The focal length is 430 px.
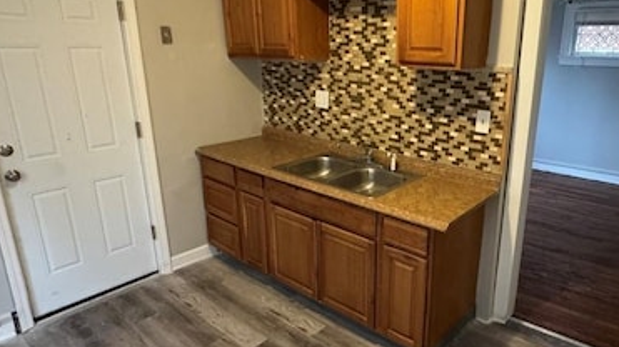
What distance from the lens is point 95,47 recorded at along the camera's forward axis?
273 centimetres

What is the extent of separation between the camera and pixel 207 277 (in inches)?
126

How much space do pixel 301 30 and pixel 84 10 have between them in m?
1.23

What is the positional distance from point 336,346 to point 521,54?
1.84 m

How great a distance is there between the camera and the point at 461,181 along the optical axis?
231cm

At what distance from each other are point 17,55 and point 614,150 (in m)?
5.68

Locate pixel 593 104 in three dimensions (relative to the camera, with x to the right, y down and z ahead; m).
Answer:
(3.49, -0.85, 4.80)

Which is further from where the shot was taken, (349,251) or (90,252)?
(90,252)

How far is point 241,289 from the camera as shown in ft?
9.90

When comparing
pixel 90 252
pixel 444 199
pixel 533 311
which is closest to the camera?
pixel 444 199

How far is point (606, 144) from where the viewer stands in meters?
4.78

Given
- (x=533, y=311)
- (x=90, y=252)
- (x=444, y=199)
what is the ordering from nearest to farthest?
(x=444, y=199), (x=533, y=311), (x=90, y=252)

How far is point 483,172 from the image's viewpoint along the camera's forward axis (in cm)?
223

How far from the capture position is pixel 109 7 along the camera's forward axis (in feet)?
8.99

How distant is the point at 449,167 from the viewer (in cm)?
237

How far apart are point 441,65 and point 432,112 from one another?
0.43m

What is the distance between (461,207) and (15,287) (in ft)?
8.15

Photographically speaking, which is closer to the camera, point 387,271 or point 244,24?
point 387,271

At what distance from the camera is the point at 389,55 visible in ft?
8.35

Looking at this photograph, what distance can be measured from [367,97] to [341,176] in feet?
1.77

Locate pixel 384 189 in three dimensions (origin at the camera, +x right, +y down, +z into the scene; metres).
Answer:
(0.48, 0.10, 2.60)

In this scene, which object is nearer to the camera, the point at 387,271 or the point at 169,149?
the point at 387,271

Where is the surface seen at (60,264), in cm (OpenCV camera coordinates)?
(-147, 55, 283)
